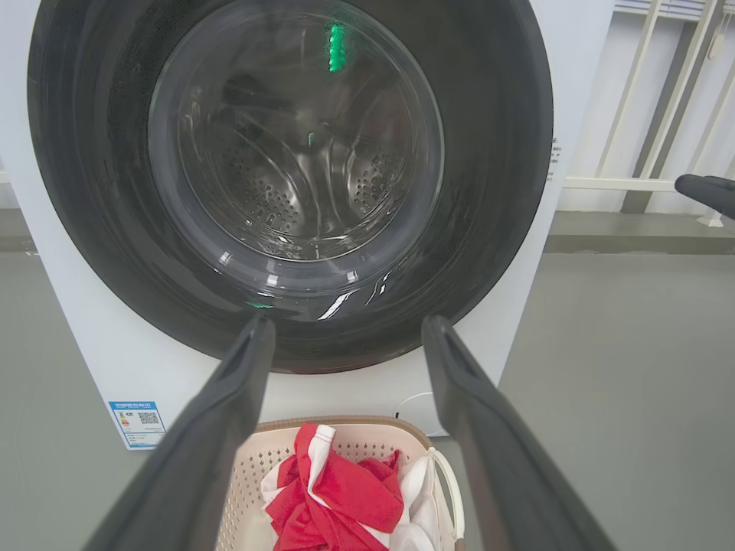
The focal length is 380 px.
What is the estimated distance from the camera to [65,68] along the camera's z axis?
0.298 metres

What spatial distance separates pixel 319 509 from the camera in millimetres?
402

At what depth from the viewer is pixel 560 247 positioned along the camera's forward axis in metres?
1.379

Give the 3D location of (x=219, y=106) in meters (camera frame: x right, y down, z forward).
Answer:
(-0.153, -0.175, 0.384)

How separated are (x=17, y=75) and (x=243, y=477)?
0.514 meters

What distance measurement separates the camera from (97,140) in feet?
1.098

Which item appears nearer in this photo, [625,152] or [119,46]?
[119,46]

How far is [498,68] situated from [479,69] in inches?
0.61

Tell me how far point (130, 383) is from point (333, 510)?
33.0 cm

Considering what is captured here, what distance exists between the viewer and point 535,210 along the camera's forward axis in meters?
0.382

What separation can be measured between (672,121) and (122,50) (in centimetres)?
173.4

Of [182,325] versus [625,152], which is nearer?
[182,325]

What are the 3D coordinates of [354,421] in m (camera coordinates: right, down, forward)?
(-0.017, 0.204, 0.506)

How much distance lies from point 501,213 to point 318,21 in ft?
0.815

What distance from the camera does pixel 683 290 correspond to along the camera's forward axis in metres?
1.169

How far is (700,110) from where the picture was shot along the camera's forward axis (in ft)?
4.410

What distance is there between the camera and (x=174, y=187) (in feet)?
1.331

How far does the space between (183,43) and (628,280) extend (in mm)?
1350

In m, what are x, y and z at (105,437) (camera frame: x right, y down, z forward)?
(-0.461, 0.286, 0.609)

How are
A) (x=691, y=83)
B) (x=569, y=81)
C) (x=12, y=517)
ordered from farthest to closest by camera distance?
1. (x=691, y=83)
2. (x=12, y=517)
3. (x=569, y=81)

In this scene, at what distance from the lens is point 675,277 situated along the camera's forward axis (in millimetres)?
1250

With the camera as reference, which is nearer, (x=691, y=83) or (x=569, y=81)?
(x=569, y=81)

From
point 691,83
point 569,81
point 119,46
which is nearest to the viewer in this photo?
point 119,46
